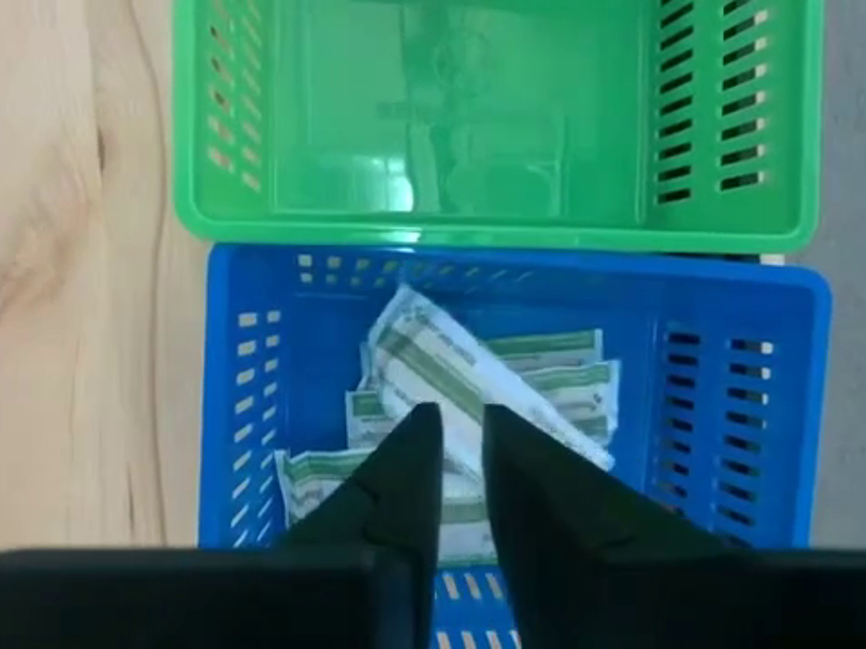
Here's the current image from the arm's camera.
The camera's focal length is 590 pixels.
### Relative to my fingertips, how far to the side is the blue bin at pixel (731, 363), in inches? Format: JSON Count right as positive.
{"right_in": 3.3}

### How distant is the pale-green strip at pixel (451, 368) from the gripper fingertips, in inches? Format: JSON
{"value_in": 2.9}

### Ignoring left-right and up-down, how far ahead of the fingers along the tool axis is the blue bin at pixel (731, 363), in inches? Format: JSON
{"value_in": 2.4}

